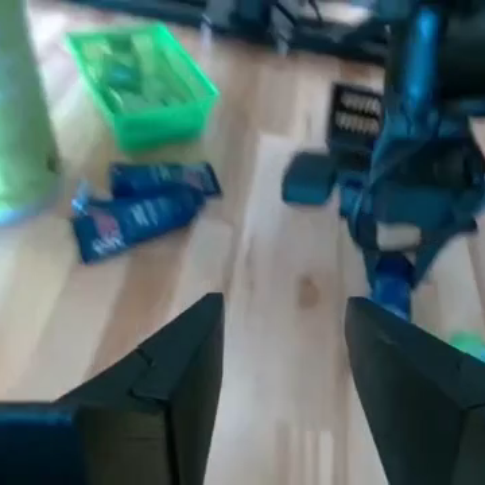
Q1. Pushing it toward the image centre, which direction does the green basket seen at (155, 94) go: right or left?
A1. right

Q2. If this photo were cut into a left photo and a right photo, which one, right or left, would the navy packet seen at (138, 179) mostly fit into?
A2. left

